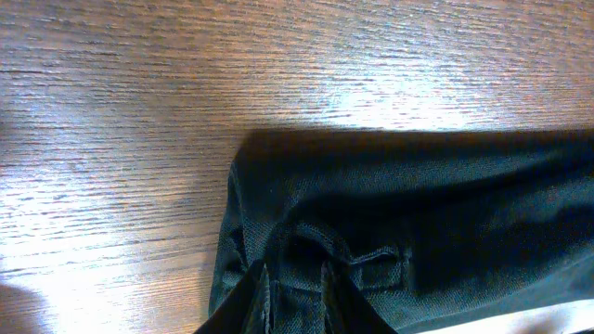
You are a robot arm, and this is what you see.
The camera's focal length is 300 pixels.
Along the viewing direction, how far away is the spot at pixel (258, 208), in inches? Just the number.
4
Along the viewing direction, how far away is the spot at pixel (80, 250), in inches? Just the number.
4
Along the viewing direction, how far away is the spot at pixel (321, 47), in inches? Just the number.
3
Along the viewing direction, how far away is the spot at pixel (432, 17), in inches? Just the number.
3
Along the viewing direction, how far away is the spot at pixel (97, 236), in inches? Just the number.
4
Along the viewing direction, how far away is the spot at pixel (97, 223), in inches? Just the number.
4
